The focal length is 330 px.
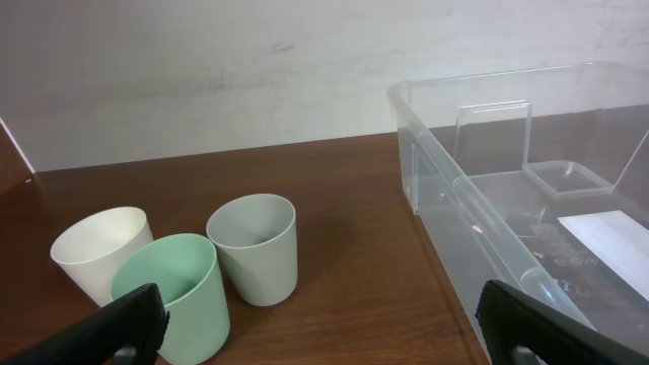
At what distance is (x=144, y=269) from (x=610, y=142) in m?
0.522

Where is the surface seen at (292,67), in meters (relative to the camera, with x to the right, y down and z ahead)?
(-0.057, -0.198, 0.563)

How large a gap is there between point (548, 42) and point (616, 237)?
38.3cm

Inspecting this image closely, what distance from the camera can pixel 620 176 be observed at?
382mm

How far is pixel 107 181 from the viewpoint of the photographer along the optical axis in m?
0.573

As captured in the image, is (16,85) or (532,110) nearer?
(532,110)

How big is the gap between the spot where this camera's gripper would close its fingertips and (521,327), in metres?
0.050

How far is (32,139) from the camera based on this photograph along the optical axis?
611mm

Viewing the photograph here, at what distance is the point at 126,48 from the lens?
0.540 m

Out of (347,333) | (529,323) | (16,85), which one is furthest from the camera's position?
(16,85)

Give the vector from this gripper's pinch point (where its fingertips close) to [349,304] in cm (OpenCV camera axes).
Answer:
(2.2, 7.7, 20.5)

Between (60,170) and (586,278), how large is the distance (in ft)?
2.735

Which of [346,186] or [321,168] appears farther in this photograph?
[321,168]

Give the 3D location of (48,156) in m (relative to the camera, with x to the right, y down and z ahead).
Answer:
(-0.537, -0.051, 0.629)

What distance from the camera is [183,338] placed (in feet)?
0.765

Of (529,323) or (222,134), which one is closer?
(529,323)

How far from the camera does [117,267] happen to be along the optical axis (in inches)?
10.67

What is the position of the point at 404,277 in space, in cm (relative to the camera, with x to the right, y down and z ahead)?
(7.6, 9.2, 32.1)

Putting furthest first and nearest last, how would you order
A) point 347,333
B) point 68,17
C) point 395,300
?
point 68,17, point 395,300, point 347,333

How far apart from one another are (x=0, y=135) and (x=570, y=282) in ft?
2.876

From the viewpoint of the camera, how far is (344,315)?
0.290 metres

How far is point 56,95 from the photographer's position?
0.573 meters

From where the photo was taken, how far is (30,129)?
601 mm

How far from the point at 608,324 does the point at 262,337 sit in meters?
0.279

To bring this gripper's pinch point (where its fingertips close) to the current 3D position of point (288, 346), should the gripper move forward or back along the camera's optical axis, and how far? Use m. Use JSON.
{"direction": "forward", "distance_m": 0.175}

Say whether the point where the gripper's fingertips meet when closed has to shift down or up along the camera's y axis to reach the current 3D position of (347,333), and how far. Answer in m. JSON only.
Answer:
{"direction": "down", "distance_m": 0.092}

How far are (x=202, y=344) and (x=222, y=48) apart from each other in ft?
1.518
